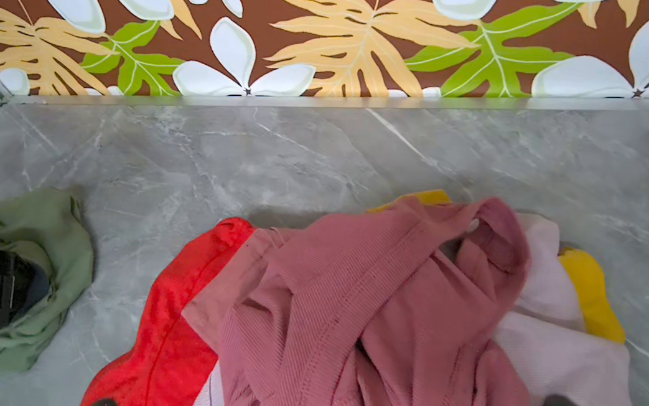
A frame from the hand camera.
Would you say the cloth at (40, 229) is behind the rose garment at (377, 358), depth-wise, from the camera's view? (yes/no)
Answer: yes
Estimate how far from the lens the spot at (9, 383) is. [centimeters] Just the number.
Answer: 42.7
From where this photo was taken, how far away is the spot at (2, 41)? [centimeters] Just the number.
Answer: 64.3
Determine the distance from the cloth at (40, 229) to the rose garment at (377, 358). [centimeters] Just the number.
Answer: 44.0
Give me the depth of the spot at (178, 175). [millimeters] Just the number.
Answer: 535
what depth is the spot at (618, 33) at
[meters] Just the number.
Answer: 0.436
